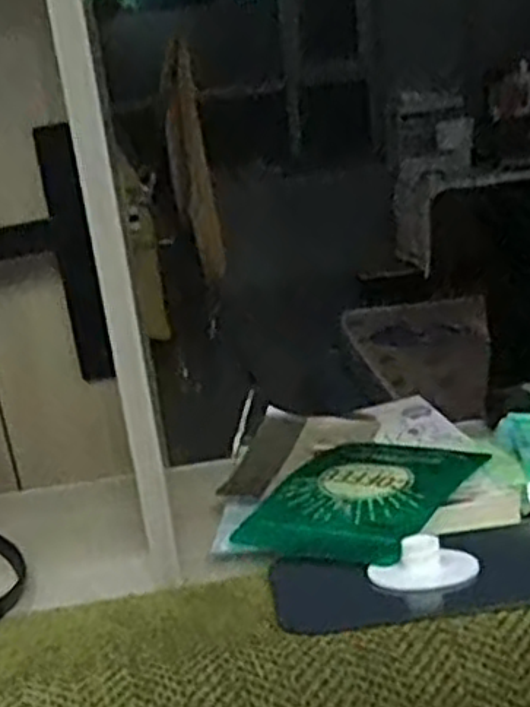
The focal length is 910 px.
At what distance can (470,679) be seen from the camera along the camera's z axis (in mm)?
403

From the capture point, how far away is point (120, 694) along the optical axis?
0.401 meters

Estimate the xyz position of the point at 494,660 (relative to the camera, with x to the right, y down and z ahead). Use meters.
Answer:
(0.108, 0.144, 0.407)

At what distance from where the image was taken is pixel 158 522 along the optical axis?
54.9cm

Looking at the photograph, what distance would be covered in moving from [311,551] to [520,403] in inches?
11.63

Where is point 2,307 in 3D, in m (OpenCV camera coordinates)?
(-0.230, -0.035, 0.814)

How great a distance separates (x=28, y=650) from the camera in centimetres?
45.9

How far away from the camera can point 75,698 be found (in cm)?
40.0

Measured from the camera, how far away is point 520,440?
64.7cm

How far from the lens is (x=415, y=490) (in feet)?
1.889

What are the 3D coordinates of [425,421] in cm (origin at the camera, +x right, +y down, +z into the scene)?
(12.8, 5.7, 72.7)

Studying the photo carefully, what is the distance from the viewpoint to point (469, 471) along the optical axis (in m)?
0.618

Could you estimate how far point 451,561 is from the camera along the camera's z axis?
49.0cm
